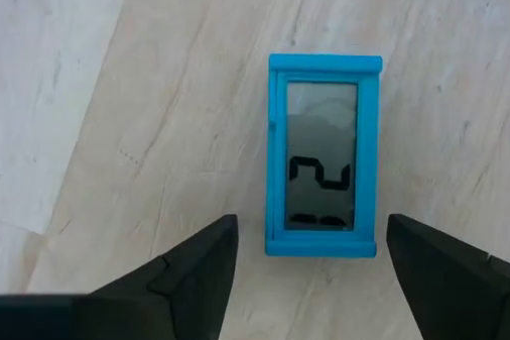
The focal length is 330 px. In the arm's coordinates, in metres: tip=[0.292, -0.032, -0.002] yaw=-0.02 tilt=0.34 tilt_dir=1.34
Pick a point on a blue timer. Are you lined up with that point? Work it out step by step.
Blue timer: at (324, 154)
Spot straight below the gripper: (311, 224)
Error right in the picture ≈ 0.002 m
Error up in the picture ≈ 0.023 m
Picture right, in the arm's axes = (cos(yaw), sin(yaw)) = (cos(-0.02), sin(-0.02)) = (1.000, -0.020)
Picture up, in the arm's axes = (-sin(yaw), cos(yaw)) = (0.020, 1.000)
Move = error right × picture right + error up × picture up = 0.002 × (1.000, -0.020) + 0.023 × (0.020, 1.000) = (0.002, 0.023) m
New position = tip + move = (0.292, -0.032) + (0.002, 0.023) = (0.294, -0.009) m
Distance to move = √(0.002² + 0.023²) = 0.023 m
Lined up (within 0.02 m)? 0.023 ≥ 0.02, so no
